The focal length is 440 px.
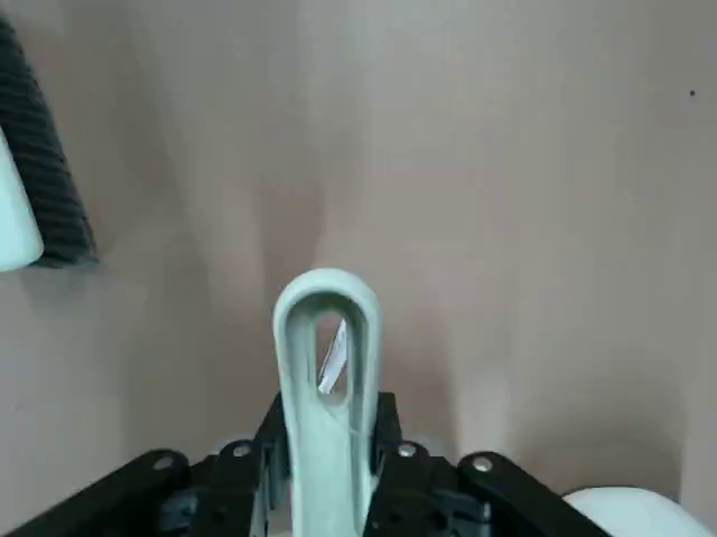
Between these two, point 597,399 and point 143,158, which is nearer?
point 143,158

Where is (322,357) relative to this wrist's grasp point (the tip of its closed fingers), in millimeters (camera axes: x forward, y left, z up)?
(100, 14, 2)

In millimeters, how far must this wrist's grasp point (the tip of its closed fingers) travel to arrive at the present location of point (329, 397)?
12

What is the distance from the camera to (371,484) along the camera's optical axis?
14.0cm

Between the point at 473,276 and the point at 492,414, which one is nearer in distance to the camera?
the point at 473,276

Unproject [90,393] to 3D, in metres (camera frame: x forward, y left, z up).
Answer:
(0.292, 0.183, -0.081)

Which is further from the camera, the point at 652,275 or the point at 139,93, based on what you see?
the point at 652,275

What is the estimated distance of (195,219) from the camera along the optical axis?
273 mm

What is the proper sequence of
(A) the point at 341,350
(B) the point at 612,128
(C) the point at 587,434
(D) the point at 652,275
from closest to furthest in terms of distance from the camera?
(A) the point at 341,350, (B) the point at 612,128, (D) the point at 652,275, (C) the point at 587,434

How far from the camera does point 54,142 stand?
0.255 m

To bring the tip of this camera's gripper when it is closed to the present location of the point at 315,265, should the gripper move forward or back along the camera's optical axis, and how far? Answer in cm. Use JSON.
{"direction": "forward", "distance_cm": 12.6}

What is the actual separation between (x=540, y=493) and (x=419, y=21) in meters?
0.257

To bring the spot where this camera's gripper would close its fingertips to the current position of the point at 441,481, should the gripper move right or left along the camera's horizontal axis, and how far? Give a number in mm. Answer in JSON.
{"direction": "right", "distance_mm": 28}

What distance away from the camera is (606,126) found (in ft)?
0.900

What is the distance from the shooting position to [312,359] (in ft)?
0.457

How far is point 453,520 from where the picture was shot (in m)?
0.098

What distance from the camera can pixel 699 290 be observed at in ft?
0.987

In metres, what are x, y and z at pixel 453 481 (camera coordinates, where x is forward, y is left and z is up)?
(0.103, -0.022, -0.050)

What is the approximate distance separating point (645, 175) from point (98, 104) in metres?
0.346

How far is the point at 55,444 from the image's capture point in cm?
29.8

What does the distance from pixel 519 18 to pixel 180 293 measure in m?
0.270

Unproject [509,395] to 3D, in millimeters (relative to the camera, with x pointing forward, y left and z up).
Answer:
(309, -106, -86)

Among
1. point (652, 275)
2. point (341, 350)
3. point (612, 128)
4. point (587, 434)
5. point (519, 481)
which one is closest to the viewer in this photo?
point (519, 481)

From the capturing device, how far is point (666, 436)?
324mm

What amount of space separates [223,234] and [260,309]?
54mm

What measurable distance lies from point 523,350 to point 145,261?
0.260 metres

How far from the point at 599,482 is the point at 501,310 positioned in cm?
16.4
